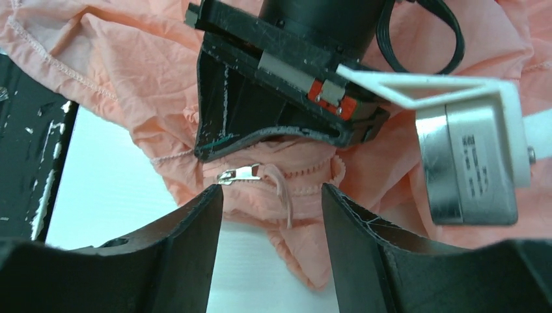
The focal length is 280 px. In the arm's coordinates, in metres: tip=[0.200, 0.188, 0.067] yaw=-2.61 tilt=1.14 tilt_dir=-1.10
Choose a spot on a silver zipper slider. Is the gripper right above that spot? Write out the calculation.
Silver zipper slider: pixel (244, 173)
Going straight down, the gripper lands at: (266, 194)
Gap right in the image ≈ -0.014 m
Gap up in the image ≈ 0.014 m
Image right, in the arm's axes = (cos(yaw), sin(yaw)) = (cos(-2.61), sin(-2.61)) = (-0.862, -0.507)
Image up, in the arm's axes = (-sin(yaw), cos(yaw)) = (0.507, -0.862)
Move = gap right * image right + gap up * image up = -0.014 * (-0.862, -0.507) + 0.014 * (0.507, -0.862) = (0.019, -0.005) m
New position = tip + move = (0.200, 0.188) + (0.019, -0.005) = (0.219, 0.183) m
Length of the move = sqrt(0.019^2 + (-0.005)^2) = 0.01965 m
Lined up (within 0.02 m)? 0.01965 < 0.02, so yes
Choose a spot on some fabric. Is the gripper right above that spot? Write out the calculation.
Fabric: pixel (106, 50)
Going straight down, the gripper lands at: (266, 194)
Gap right in the image ≈ -0.113 m
Gap up in the image ≈ 0.101 m
Image right, in the arm's axes = (cos(yaw), sin(yaw)) = (cos(-2.61), sin(-2.61)) = (-0.862, -0.507)
Image up, in the arm's axes = (-sin(yaw), cos(yaw)) = (0.507, -0.862)
Move = gap right * image right + gap up * image up = -0.113 * (-0.862, -0.507) + 0.101 * (0.507, -0.862) = (0.149, -0.030) m
New position = tip + move = (0.200, 0.188) + (0.149, -0.030) = (0.349, 0.158) m
Length of the move = sqrt(0.149^2 + (-0.030)^2) = 0.152 m
Lined up (within 0.02 m)? 0.152 >= 0.02, so no
